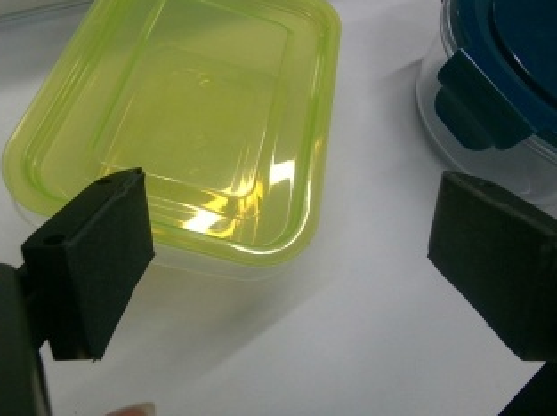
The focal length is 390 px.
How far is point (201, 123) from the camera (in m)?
0.21
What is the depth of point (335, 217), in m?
0.20
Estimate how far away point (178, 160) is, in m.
0.20
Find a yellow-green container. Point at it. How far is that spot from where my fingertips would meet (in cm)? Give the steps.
Where the fingertips would meet: pixel (282, 186), depth: about 10.8 cm
Yellow-green container: pixel (182, 114), depth: about 20.9 cm
Ahead = object depth - fingertip depth = 20.9 - 10.8 = 10.1 cm
Right of the fingertips: about -5.0 cm
Down from the fingertips: about -4.3 cm
Total distance = sqrt(ahead^2 + right^2 + down^2) = sqrt(10.1^2 + (-5.0)^2 + (-4.3)^2) = 12.1 cm
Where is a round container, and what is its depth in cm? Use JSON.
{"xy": [548, 88], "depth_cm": 17.2}
